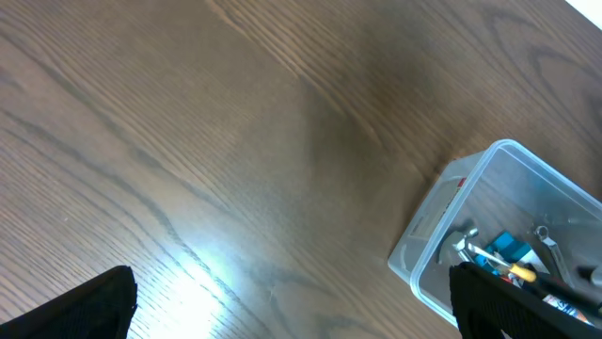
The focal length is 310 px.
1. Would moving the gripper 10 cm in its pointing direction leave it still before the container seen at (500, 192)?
Yes
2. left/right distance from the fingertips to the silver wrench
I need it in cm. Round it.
About 32 cm to the right.
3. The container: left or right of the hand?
I'm going with right.
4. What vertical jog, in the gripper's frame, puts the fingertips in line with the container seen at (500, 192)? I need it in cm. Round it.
It's 13 cm down in the gripper's frame.
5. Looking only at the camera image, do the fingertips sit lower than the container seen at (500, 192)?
Yes.
